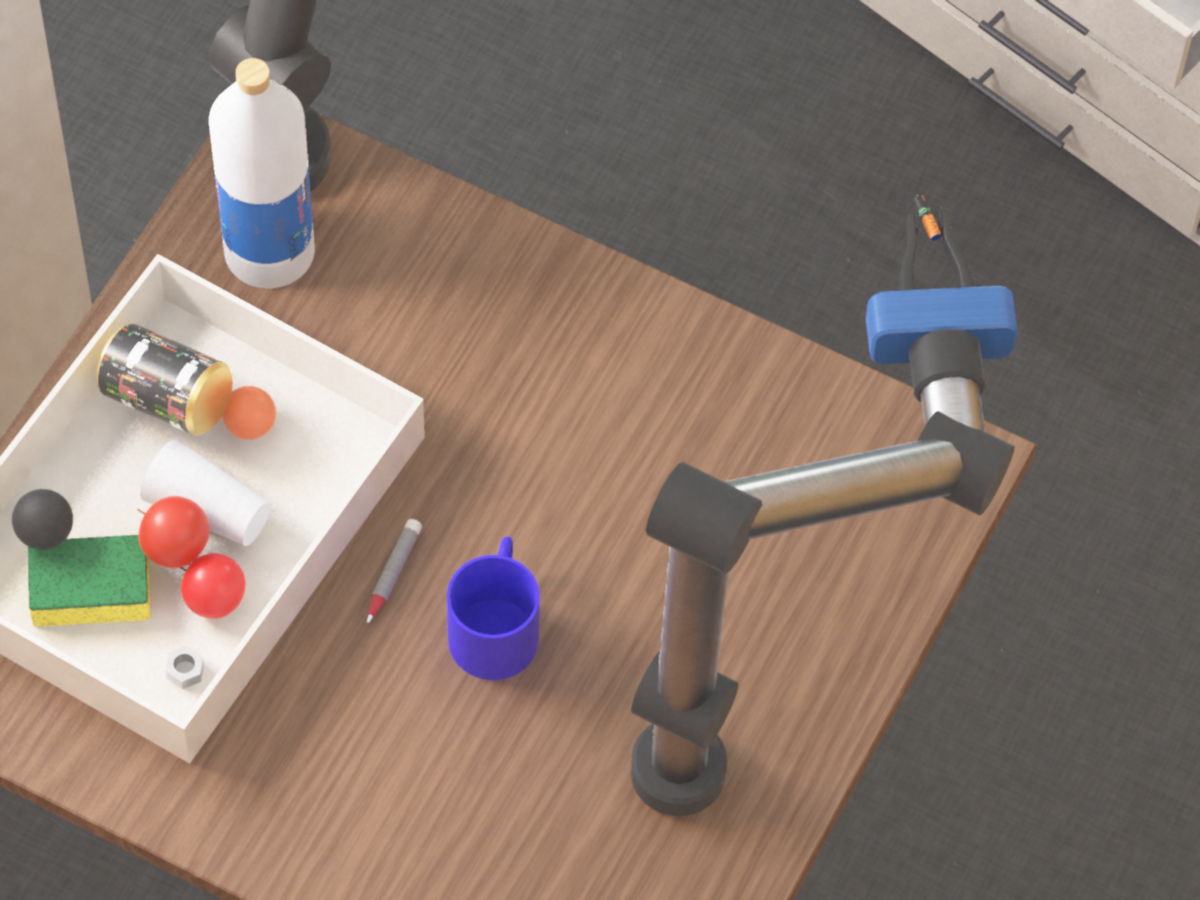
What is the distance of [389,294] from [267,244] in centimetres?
14.1

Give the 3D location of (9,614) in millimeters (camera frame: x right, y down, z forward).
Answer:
(-549, 153, 3843)

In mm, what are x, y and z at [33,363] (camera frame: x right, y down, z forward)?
(-642, -98, 4683)

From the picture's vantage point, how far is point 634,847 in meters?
3.747

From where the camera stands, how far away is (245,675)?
380.0cm

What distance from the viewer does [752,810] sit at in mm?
3767

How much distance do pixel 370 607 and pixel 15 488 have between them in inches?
14.13

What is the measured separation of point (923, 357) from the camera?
3563 mm

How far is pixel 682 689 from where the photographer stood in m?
3.569

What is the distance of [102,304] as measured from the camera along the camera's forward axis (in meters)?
4.008

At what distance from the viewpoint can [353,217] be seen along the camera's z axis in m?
4.061

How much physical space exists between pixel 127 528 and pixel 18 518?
13.0 cm

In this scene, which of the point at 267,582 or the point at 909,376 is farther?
the point at 909,376

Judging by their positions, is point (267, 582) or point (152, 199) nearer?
point (267, 582)

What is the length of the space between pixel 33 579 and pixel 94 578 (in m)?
0.056

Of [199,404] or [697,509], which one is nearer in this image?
[697,509]

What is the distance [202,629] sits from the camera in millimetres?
3840
